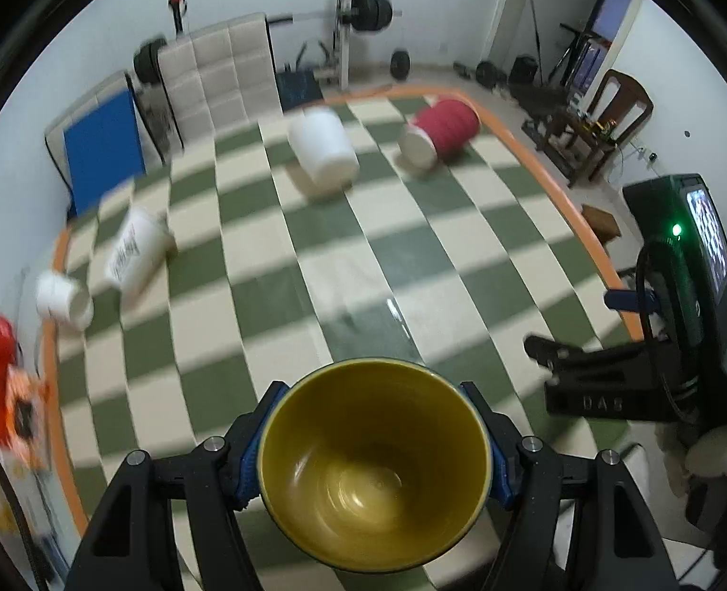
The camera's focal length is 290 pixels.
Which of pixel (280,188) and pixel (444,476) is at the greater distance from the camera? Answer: pixel (280,188)
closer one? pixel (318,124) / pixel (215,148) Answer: pixel (318,124)
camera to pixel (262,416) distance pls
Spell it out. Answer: nine centimetres
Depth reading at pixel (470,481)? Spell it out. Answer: seven centimetres
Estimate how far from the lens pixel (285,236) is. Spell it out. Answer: thirty-two centimetres
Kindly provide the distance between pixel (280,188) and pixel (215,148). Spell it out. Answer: eighteen centimetres
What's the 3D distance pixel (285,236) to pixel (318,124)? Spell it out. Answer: fifteen centimetres
